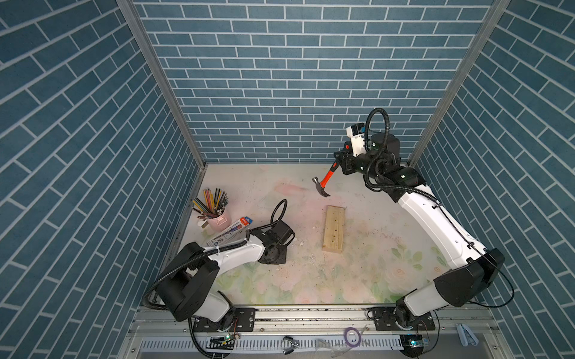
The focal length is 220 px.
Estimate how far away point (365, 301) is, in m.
0.80
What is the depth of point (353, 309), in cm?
78.6
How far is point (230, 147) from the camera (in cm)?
118.6
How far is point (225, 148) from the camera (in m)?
1.19
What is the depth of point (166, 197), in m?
0.94
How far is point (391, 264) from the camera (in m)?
0.89
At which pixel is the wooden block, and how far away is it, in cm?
(333, 241), 89.8 cm
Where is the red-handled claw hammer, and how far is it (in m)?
(319, 186), 0.863 m
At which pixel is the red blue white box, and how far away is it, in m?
(243, 222), 0.984 m
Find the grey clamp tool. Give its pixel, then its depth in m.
(466, 337), 0.711 m
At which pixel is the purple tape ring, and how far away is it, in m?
(346, 331), 0.729 m
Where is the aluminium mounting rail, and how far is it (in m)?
(302, 333), 0.731 m
